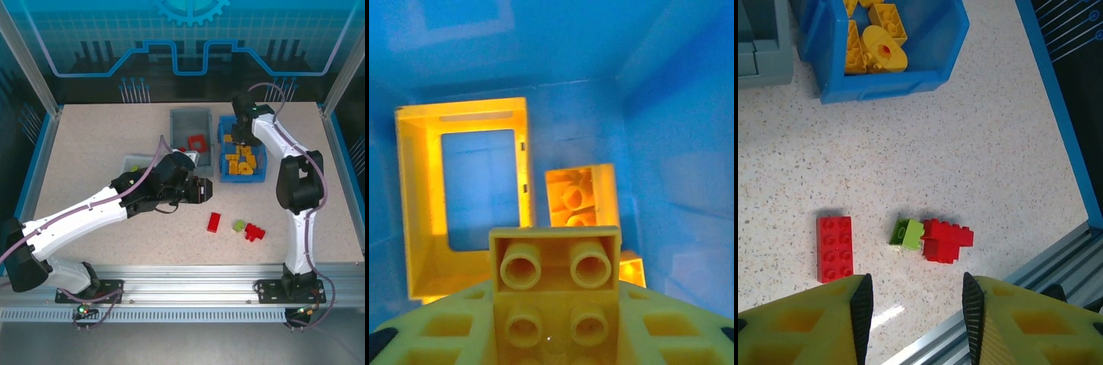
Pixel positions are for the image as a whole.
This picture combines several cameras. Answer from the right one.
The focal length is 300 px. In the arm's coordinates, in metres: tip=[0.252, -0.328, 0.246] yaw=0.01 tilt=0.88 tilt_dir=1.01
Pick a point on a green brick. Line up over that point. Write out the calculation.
Green brick: at (906, 234)
Spot straight below the gripper: (788, 264)
Gap right in the image ≈ 0.112 m
Gap up in the image ≈ 0.032 m
Image right, in the arm's axes = (cos(yaw), sin(yaw)) = (cos(0.01), sin(0.01)) = (1.000, 0.010)
Image up, in the arm's axes = (-sin(yaw), cos(yaw)) = (-0.010, 1.000)
Move = gap right × image right + gap up × image up = 0.112 × (1.000, 0.010) + 0.032 × (-0.010, 1.000) = (0.112, 0.033) m
New position = tip + move = (0.252, -0.328) + (0.112, 0.033) = (0.364, -0.295) m
Length of the move = √(0.112² + 0.033²) = 0.117 m
Already lined up (within 0.02 m)? 0.117 ≥ 0.02, so no
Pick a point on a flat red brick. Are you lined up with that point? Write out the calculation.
Flat red brick: at (834, 248)
Spot straight below the gripper: (788, 264)
Gap right in the image ≈ 0.039 m
Gap up in the image ≈ 0.017 m
Image right, in the arm's axes = (cos(yaw), sin(yaw)) = (cos(0.01), sin(0.01)) = (1.000, 0.010)
Image up, in the arm's axes = (-sin(yaw), cos(yaw)) = (-0.010, 1.000)
Move = gap right × image right + gap up × image up = 0.039 × (1.000, 0.010) + 0.017 × (-0.010, 1.000) = (0.039, 0.017) m
New position = tip + move = (0.252, -0.328) + (0.039, 0.017) = (0.291, -0.311) m
Length of the move = √(0.039² + 0.017²) = 0.043 m
Lined up (within 0.02 m)? 0.043 ≥ 0.02, so no
